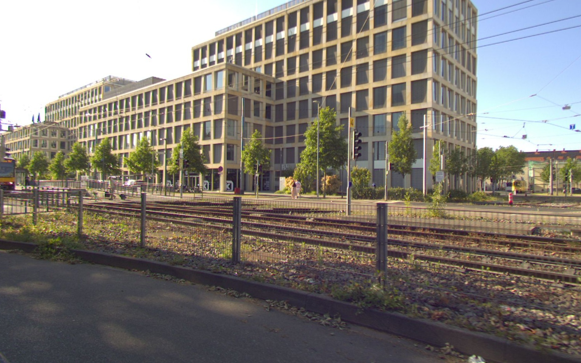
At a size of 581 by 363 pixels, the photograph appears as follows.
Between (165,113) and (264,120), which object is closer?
(264,120)

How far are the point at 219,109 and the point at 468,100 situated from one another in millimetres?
39306

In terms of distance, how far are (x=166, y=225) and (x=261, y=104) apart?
52648mm

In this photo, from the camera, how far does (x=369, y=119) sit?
5259 cm

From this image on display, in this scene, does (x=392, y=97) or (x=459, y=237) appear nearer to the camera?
(x=459, y=237)

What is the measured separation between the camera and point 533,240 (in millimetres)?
9922

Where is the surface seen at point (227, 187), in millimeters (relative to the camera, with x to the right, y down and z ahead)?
(-9709, 871, 57517)

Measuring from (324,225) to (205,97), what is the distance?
170 feet

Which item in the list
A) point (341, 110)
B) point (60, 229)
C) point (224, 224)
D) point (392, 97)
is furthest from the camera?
point (341, 110)

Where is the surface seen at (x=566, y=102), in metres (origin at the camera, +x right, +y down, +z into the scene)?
(20.44, -5.66, 27.69)

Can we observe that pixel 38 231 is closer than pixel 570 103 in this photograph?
Yes

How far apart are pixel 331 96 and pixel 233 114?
50.2 feet

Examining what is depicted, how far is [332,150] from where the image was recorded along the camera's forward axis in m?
34.7

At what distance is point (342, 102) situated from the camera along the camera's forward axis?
55.8m

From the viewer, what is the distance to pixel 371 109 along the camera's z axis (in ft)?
171

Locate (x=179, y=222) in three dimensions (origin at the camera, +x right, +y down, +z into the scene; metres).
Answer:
(-3.73, 1.34, 12.69)

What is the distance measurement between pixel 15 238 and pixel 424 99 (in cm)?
4733

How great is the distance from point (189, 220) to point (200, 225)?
741mm

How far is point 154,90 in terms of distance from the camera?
2763 inches

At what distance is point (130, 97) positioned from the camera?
76.5 m

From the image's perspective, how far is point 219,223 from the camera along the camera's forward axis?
13107 millimetres

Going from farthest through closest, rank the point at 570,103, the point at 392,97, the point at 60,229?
the point at 392,97
the point at 570,103
the point at 60,229

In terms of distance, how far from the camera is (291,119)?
61.9 m
